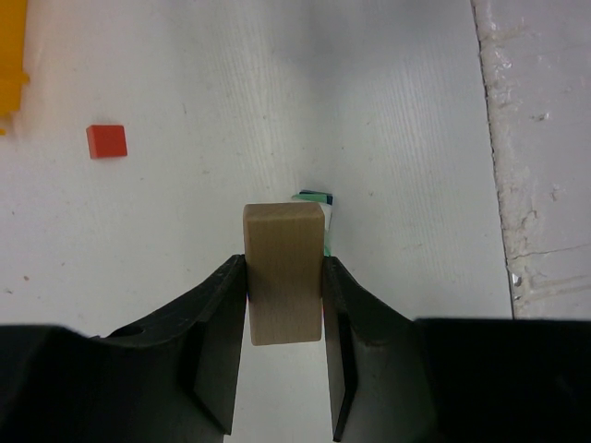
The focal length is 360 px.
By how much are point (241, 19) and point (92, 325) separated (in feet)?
1.145

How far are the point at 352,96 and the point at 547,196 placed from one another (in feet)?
0.665

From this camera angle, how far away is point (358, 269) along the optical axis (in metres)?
0.356

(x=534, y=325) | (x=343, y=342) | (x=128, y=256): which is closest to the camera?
(x=534, y=325)

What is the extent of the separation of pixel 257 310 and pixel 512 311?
0.307 m

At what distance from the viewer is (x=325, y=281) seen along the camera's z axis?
0.128 m

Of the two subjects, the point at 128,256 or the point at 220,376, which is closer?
the point at 220,376

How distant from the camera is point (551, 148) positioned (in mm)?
325

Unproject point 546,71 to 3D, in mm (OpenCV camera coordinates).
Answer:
(219, -137, 318)

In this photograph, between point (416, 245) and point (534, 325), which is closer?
point (534, 325)

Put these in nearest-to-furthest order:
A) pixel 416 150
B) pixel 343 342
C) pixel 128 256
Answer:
1. pixel 343 342
2. pixel 416 150
3. pixel 128 256

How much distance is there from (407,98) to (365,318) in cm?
29.5

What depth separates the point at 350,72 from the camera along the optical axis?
1.085 ft

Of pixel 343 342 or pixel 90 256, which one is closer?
pixel 343 342

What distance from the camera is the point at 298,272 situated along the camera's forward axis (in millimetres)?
139

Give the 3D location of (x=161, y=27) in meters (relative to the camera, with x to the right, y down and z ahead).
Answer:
(-0.133, -0.187, 0.338)

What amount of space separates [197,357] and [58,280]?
0.386 metres

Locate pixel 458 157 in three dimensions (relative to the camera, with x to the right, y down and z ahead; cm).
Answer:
(14.6, -6.2, 33.3)

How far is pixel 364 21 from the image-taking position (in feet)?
1.063

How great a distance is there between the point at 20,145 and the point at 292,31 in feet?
0.968

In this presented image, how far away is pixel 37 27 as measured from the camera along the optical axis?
34.4cm

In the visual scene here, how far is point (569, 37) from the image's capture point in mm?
313

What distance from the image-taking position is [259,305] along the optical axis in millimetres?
144
